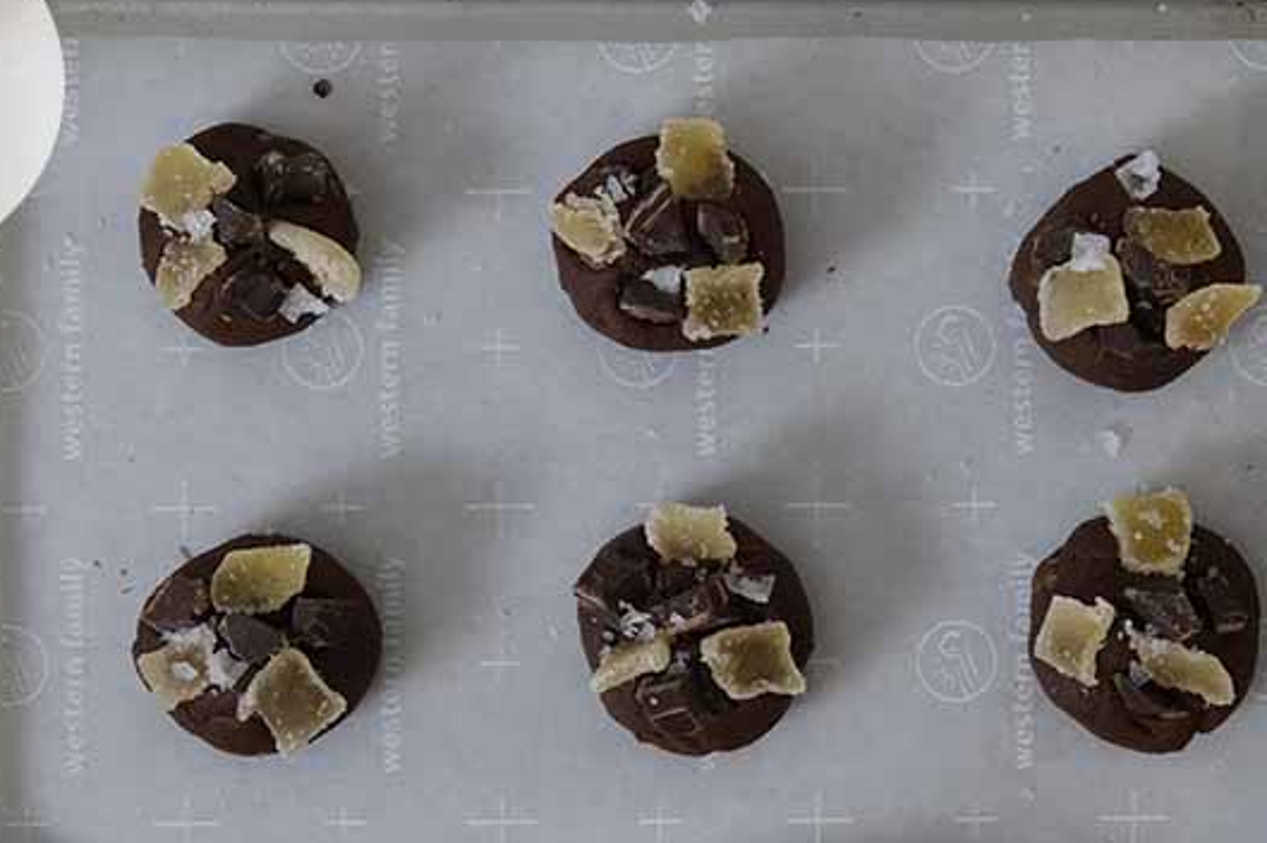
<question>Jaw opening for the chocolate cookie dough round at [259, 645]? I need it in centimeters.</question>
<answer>about 6.6 centimeters</answer>
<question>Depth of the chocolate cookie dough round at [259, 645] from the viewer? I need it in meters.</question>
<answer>about 0.781 meters</answer>
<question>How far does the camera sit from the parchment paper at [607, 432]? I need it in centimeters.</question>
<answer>about 81.6 centimeters</answer>
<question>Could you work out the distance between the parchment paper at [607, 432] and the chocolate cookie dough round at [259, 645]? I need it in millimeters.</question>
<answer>about 113 millimeters</answer>
